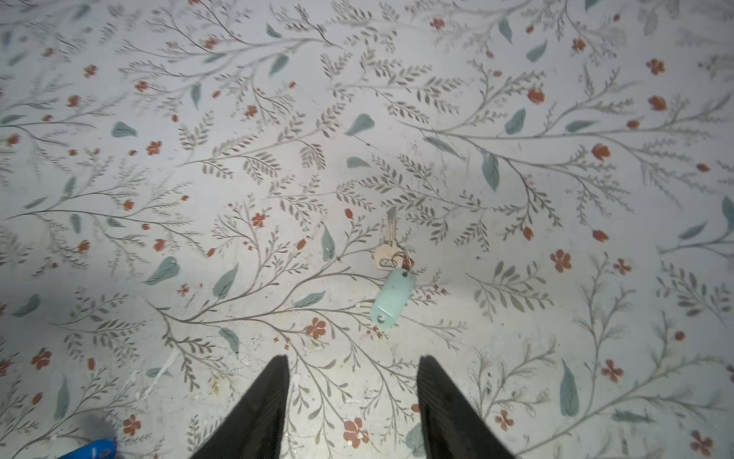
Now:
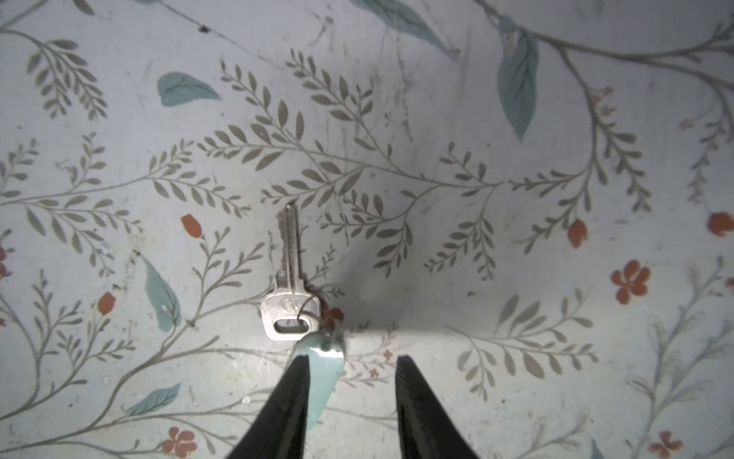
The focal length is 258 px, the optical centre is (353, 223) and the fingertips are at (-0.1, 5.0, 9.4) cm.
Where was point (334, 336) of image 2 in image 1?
[409, 271]
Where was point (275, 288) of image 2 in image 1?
[382, 244]
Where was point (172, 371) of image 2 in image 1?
[323, 283]
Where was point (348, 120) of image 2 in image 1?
[420, 178]
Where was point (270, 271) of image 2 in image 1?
[380, 236]
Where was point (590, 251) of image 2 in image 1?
[536, 242]
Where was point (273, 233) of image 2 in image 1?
[384, 219]
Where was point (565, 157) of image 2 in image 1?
[516, 200]
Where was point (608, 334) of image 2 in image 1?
[556, 289]
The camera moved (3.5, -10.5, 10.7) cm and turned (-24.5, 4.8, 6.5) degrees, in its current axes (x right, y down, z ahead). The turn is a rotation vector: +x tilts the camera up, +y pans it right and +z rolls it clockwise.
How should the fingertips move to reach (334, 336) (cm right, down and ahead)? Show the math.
In image 1: (409, 271)
Lens distortion: small
Corrected for the turn = (409, 271) rotated by (24.5, -4.8, -6.5) degrees = (386, 154)
Shift in y = 154 - 336 = -182 px
Pixels from centre = 154 - 223 = -69 px
Depth = (focal length × move down - pixels from centre × move ahead) / shift = (258 × (-10.5) - (-69) × 10.7) / (-182) = (-2709 - (-738.3)) / (-182) = -1970.7 / (-182) = 10.8 cm
Right of the camera ≈ -0.8 cm
Down from the camera ≈ 4.4 cm
From the fingertips = (right, down, depth) - fingertips = (-0.8, 4.4, 10.8) - (-0.1, 5.0, 9.4) = (-0.7, -0.6, 1.4) cm
Between the fingers? no
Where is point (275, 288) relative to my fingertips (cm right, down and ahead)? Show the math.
In image 1: (382, 244)
Lens distortion: small
Corrected for the turn = (382, 244) rotated by (24.5, -4.8, -6.5) degrees = (357, 128)
Shift in y = 128 - 288 = -160 px
Pixels from centre = 128 - 223 = -95 px
Depth = (focal length × move down - pixels from centre × move ahead) / shift = (258 × (-10.5) - (-95) × 10.7) / (-160) = (-2709 - (-1016.5)) / (-160) = -1692.5 / (-160) = 10.6 cm
Right of the camera ≈ -3.2 cm
Down from the camera ≈ 2.5 cm
From the fingertips = (right, down, depth) - fingertips = (-3.2, 2.5, 10.6) - (-0.1, 5.0, 9.4) = (-3.1, -2.5, 1.2) cm
Between the fingers? no
